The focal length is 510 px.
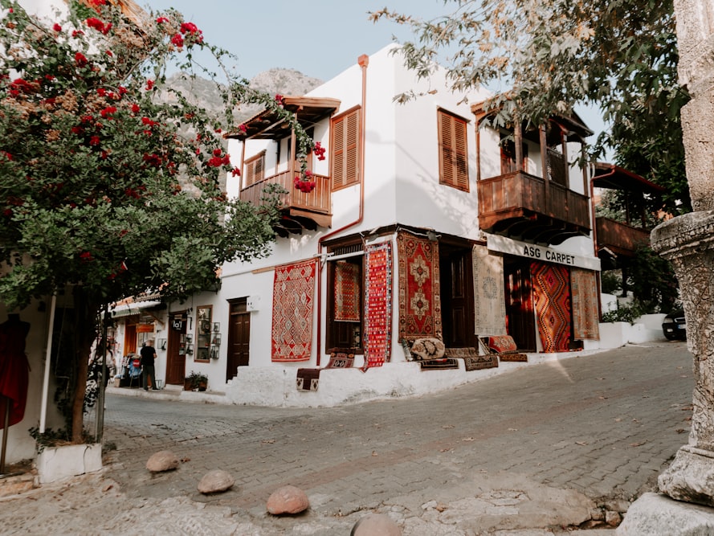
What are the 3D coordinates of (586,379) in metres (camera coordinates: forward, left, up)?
(9.67, -4.34, -2.11)

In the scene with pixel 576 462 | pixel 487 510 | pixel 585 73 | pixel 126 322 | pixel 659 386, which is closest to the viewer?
pixel 487 510

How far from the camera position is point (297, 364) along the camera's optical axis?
12.3 meters

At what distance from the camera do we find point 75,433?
236 inches

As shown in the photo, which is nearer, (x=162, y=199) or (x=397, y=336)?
(x=162, y=199)

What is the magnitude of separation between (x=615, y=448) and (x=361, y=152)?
850 cm

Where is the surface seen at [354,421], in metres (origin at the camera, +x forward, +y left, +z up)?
(7.62, 0.03, -2.27)

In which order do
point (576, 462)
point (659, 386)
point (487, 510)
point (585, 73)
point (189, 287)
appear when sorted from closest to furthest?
1. point (487, 510)
2. point (576, 462)
3. point (189, 287)
4. point (585, 73)
5. point (659, 386)

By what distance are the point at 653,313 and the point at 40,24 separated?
18173mm

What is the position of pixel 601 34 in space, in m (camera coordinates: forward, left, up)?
(6.76, -3.24, 3.08)

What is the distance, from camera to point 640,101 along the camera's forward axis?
6.87 metres

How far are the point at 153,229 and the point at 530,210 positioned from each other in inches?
352

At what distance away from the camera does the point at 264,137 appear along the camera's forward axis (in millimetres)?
14003

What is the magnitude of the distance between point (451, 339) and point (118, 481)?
8.34m

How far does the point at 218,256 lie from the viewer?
19.5 ft

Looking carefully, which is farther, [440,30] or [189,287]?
[440,30]

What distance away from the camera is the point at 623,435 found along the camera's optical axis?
17.5 feet

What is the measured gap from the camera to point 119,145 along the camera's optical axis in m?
5.36

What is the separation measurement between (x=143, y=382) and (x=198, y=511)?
14428 mm

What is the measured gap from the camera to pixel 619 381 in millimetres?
9148

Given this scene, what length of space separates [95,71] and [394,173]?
21.5 feet

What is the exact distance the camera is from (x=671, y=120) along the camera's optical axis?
20.1ft
